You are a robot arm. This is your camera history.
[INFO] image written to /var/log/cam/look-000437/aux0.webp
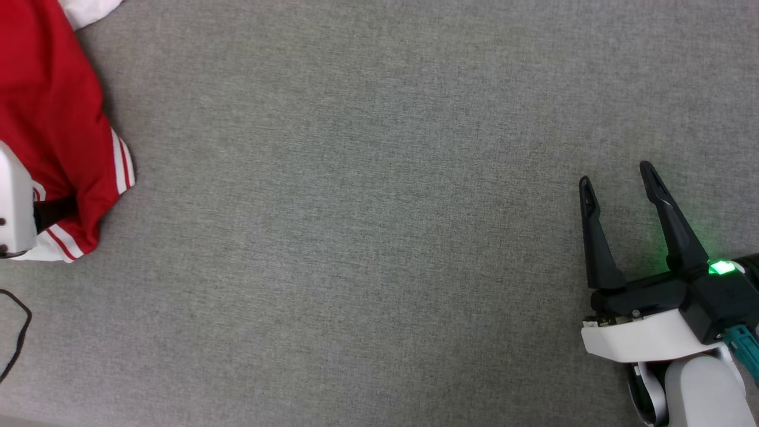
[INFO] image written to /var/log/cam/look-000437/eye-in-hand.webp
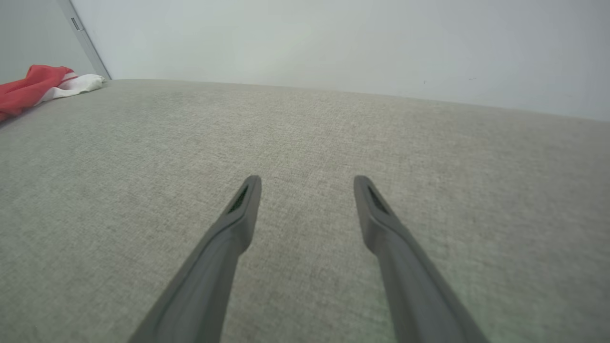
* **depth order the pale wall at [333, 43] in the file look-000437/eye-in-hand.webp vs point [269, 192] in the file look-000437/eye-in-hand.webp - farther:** the pale wall at [333, 43] in the file look-000437/eye-in-hand.webp
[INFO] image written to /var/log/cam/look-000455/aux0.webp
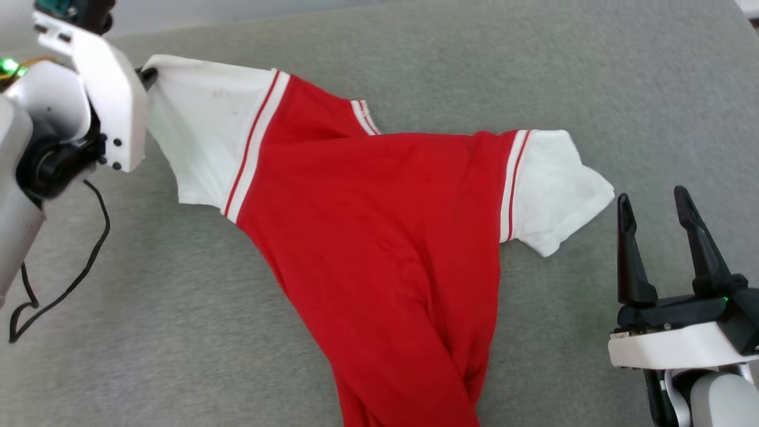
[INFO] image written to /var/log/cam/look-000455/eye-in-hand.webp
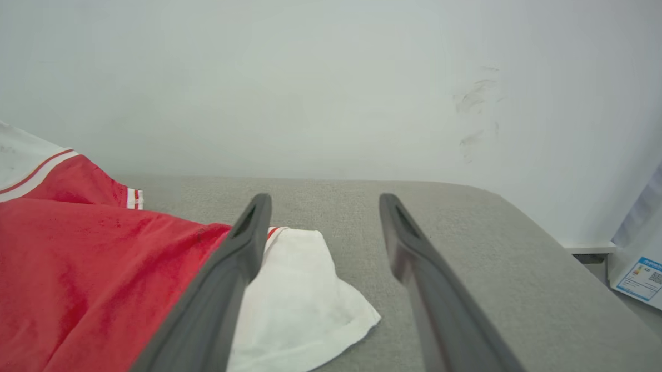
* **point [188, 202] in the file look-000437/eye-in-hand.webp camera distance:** 13 centimeters
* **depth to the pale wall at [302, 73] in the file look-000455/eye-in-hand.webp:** 51 centimeters
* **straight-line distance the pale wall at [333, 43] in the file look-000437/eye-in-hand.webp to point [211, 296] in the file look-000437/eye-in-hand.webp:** 46 centimeters
